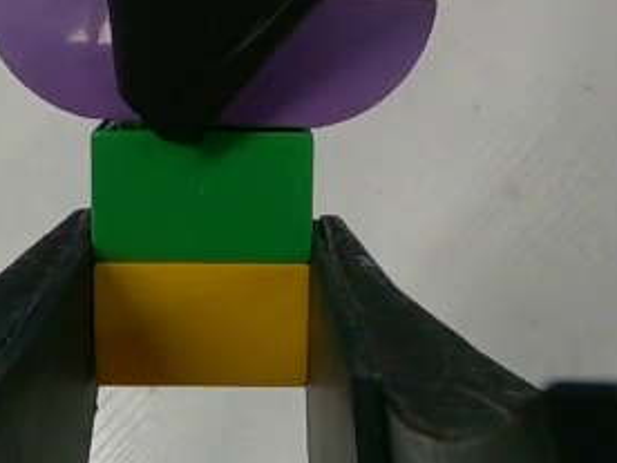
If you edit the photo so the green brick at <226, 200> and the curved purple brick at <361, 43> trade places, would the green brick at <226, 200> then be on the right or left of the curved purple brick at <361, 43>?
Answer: Right
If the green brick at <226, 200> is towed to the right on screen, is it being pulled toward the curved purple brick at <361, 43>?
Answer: Yes
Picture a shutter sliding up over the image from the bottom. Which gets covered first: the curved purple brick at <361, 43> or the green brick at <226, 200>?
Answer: The green brick
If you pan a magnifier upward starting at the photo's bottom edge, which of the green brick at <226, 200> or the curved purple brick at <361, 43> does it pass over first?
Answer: The green brick
